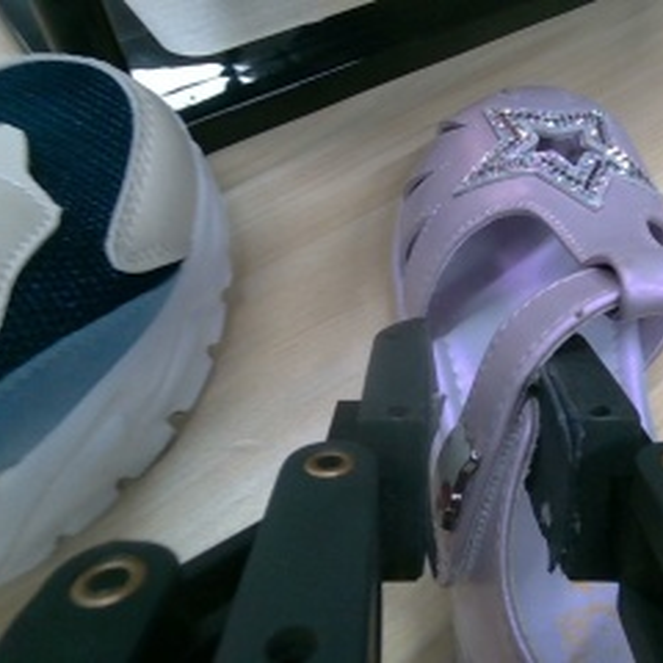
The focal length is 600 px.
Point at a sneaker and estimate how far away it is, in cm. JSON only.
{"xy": [31, 266], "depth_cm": 10.7}
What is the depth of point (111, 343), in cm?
12.0
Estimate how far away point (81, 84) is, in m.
0.135
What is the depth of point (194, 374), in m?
0.147
